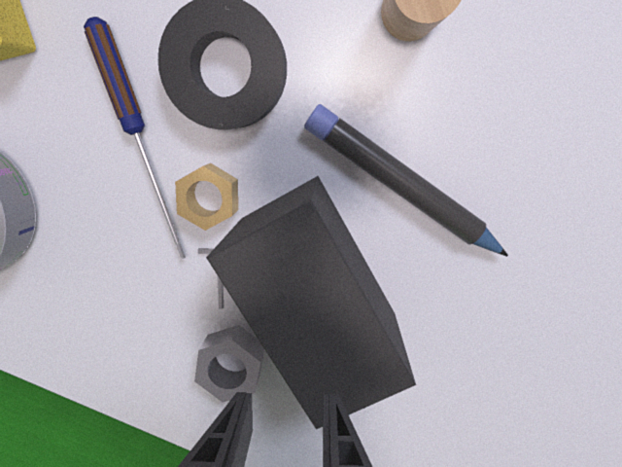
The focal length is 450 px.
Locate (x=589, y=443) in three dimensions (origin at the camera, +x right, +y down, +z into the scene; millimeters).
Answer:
(186, 140, 300)

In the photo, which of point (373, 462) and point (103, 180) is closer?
point (103, 180)

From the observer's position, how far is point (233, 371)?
0.983 ft

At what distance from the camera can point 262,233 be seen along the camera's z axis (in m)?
0.192

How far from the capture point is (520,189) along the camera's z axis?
25.9 cm

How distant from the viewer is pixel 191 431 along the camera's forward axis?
314 mm

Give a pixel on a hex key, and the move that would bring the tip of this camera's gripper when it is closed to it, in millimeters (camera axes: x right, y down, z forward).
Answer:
[219,283], offset (-50, -23, 143)

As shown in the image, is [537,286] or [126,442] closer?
[537,286]

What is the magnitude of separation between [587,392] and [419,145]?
0.195 metres

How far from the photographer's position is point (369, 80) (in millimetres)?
248

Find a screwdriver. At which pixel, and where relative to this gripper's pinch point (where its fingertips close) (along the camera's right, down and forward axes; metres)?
[122, 98], offset (-0.096, -0.128, 0.108)

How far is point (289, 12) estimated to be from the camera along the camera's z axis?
0.242m

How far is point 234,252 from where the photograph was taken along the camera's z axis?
194mm

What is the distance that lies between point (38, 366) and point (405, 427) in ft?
0.832

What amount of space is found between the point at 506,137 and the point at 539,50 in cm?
4.7

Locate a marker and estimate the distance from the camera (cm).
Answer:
(400, 179), 24.6 cm

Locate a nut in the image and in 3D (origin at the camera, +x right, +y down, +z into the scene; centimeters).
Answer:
[194, 208], at (-6.8, -1.4, 26.1)

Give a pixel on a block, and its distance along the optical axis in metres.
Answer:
[314, 302], 0.198 metres

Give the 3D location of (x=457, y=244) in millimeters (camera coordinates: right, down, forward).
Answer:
(88, 7, 270)

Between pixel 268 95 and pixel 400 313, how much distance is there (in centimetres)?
15.3

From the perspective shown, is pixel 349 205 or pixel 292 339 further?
pixel 349 205

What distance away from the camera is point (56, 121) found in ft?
0.863
